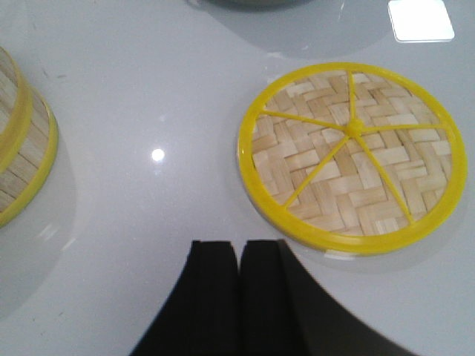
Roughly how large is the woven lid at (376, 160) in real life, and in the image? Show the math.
Physical size ≈ 21.5 cm
Edge pixels: (239, 145), (465, 170)
Apparent size = √((465 - 239)² + (170 - 145)²) = 227 px
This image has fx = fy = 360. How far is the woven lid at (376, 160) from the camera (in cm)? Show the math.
Distance = focal length · physical size / apparent size = 360 · 21.5 / 227 = 34.1 cm
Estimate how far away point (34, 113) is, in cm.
36.8
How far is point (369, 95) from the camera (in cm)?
37.7
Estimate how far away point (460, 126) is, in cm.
39.3
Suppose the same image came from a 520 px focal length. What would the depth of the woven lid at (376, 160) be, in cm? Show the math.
Distance = focal length · physical size / apparent size = 520 · 21.5 / 227 = 49.3 cm
